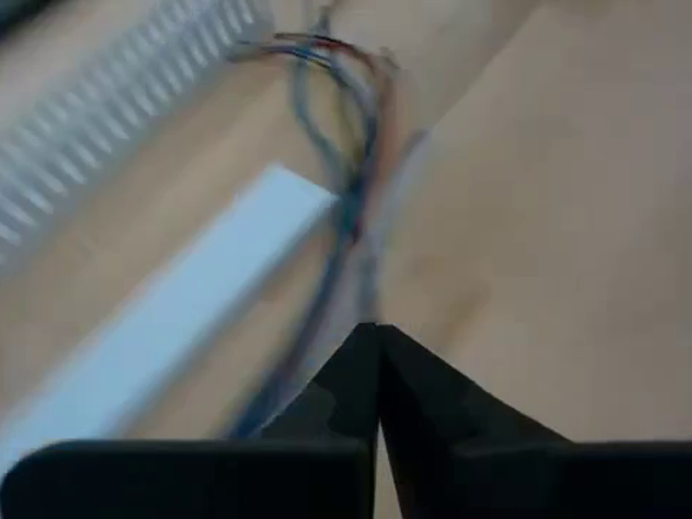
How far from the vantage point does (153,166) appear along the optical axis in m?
0.322

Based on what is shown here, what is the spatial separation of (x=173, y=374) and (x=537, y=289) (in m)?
0.184

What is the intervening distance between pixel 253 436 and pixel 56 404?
10.9 centimetres

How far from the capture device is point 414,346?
92mm

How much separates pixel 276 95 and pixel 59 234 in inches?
6.96

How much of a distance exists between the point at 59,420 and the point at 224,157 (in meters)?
0.184

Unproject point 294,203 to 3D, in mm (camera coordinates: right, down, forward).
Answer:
(-31, -33, 282)

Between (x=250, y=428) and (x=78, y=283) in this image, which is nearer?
(x=250, y=428)

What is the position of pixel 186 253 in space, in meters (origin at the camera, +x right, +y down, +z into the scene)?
(-0.095, -0.004, 0.274)

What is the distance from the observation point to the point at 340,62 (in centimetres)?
35.2

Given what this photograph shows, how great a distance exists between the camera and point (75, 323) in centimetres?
25.9

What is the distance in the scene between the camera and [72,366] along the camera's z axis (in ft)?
0.798

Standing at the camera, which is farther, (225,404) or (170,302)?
(170,302)

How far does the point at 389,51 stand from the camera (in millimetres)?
350

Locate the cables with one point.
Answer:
(345, 173)

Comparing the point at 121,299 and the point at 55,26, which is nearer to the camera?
the point at 121,299

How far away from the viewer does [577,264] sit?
0.231 meters

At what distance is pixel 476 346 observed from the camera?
217mm
